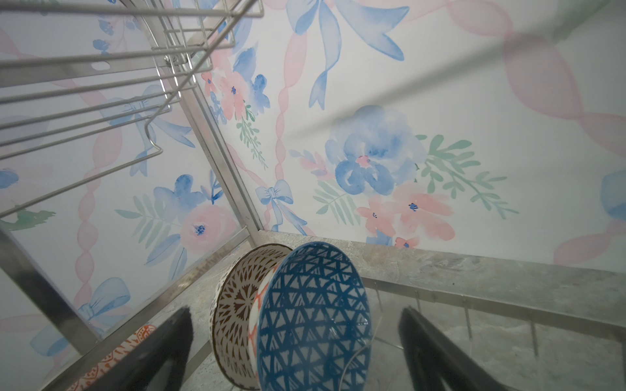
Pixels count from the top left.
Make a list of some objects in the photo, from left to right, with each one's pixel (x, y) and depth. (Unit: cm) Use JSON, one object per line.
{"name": "brown patterned bowl", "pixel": [234, 298], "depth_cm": 19.0}
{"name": "orange patterned bowl", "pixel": [255, 311], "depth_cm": 14.5}
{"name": "blue patterned bowl", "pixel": [315, 327], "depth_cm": 20.2}

